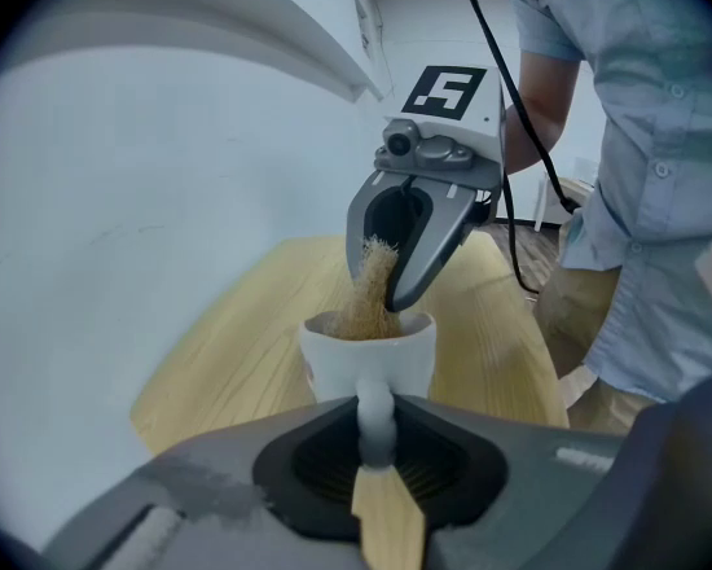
**Question:** How far away does the point at (488, 345) sit from the point where this was shot? No need to be exact.
**Answer:** 0.20 m.

**Question:** Which lies at a shorter distance from the camera: the point at (312, 290) or the point at (457, 153)?
**Answer:** The point at (457, 153).

**Question:** please estimate depth for the point at (241, 302)
No need to be exact.
**Answer:** 0.37 m.

**Question:** How far does the point at (378, 341) lie from the point of view of this shot? No need to be exact.
**Answer:** 0.11 m.

**Question:** How far away from the viewer does the point at (228, 191) sit? No need to be exact.
**Answer:** 0.42 m.

**Question:** Let me know the depth of the point at (299, 307). No need to be exact.
**Answer:** 0.32 m.

